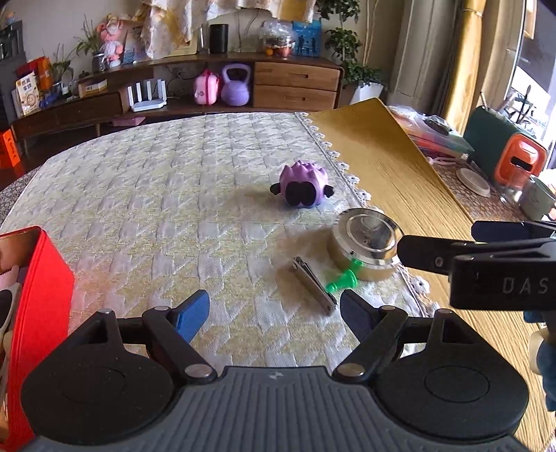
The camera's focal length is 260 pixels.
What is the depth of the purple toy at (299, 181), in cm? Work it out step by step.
Physical size ≈ 5.2 cm
Edges: (282, 170), (324, 198)
Apparent size = sqrt((324 - 282)^2 + (198 - 170)^2) = 50 px
Depth = focal length * physical size / apparent size = 260 * 5.2 / 50 = 27.0 cm
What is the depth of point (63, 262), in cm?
17.6
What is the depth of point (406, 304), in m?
0.206
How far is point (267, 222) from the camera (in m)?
0.268
